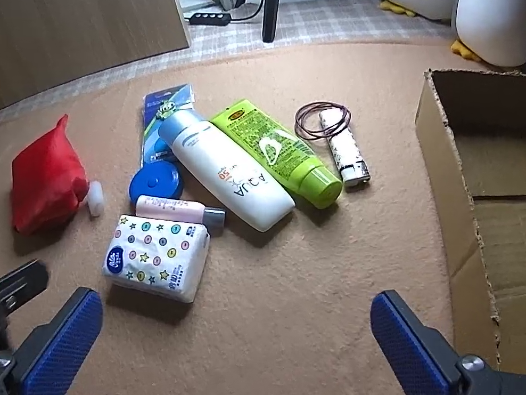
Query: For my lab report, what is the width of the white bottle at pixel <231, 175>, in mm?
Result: 44 mm
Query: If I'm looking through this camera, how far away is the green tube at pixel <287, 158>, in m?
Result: 0.267 m
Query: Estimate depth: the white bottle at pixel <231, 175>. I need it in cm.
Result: 25.7 cm
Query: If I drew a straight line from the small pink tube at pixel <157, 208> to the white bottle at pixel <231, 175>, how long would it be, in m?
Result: 0.064 m
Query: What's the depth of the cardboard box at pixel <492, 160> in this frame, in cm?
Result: 22.9 cm
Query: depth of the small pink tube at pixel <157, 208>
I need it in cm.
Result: 25.6 cm
